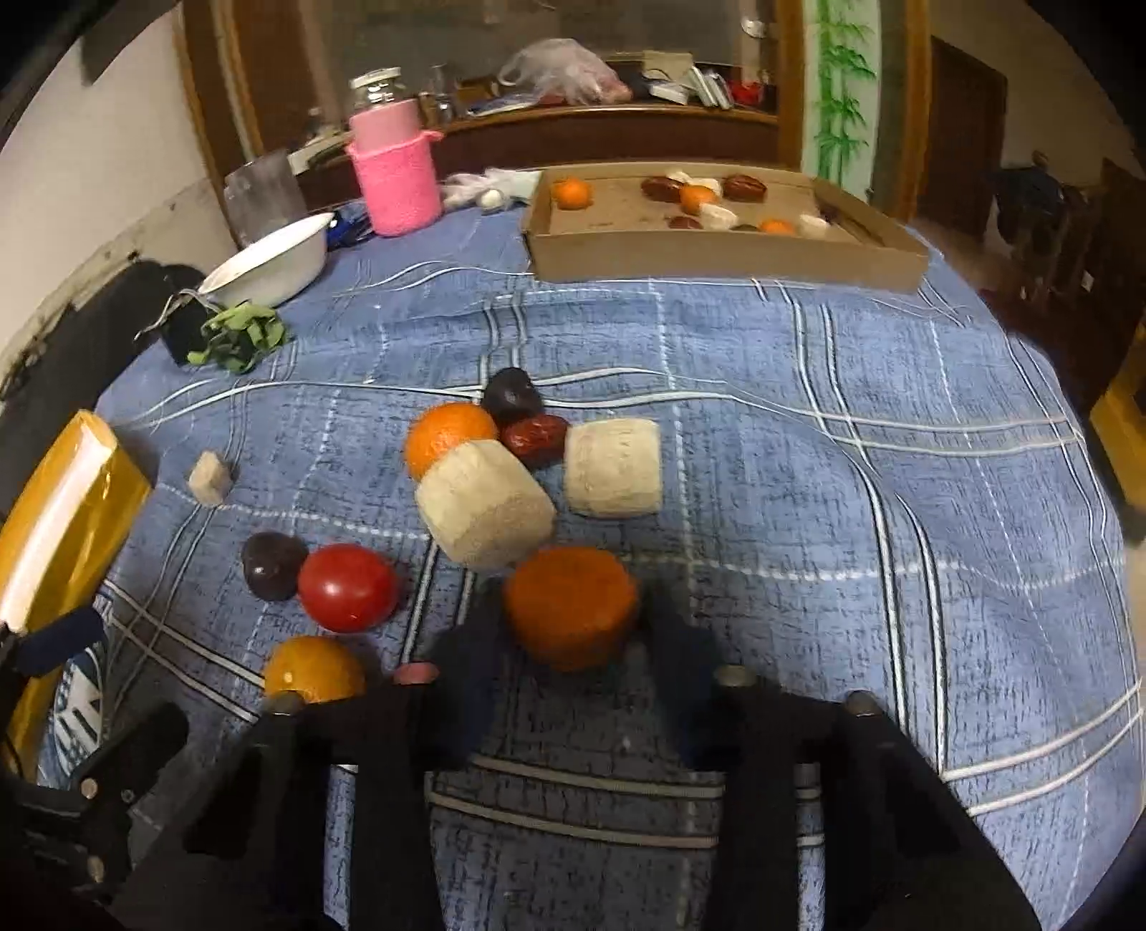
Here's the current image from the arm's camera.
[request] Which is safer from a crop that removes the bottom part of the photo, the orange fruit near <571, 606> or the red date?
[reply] the red date
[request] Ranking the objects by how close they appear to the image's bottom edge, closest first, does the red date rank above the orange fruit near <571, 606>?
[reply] no
